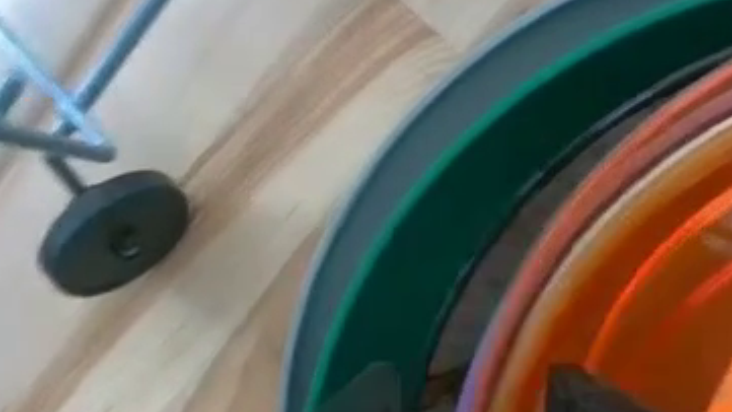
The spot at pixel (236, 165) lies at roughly 0.209 m from the camera.
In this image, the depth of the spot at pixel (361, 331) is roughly 0.152 m.
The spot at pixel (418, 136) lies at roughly 0.168 m from the camera.
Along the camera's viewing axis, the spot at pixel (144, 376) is 0.217 m out.
